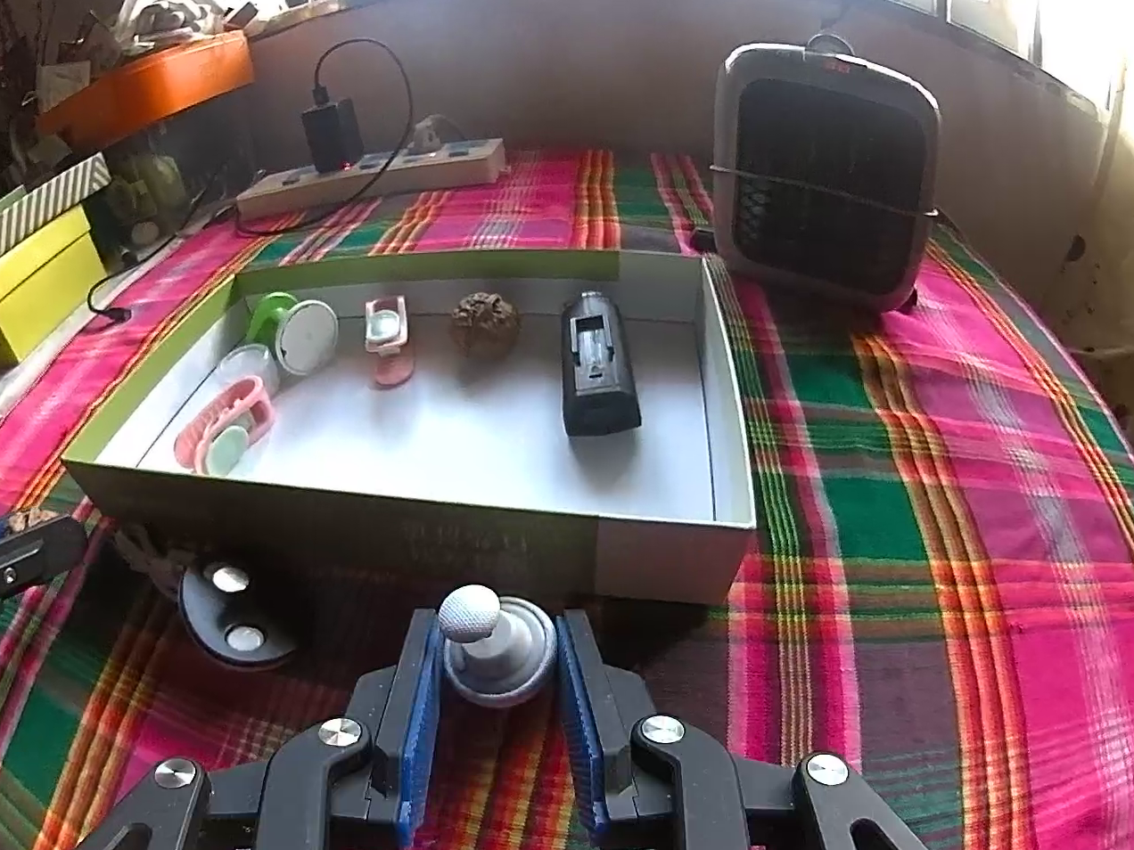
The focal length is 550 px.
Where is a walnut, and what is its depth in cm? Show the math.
Location: (484, 327)
Edge pixels: (450, 321), (519, 332)
Size in the image = √((519 − 450)² + (332 − 321)²) = 70 px
True size ≈ 2.9 cm
Depth = focal length × true size / size in the image = 550 × 2.9 / 70 = 22.8 cm
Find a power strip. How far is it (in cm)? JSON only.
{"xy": [464, 162], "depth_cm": 39.6}
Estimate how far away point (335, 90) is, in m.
0.493
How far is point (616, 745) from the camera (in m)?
0.072
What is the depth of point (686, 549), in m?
0.125
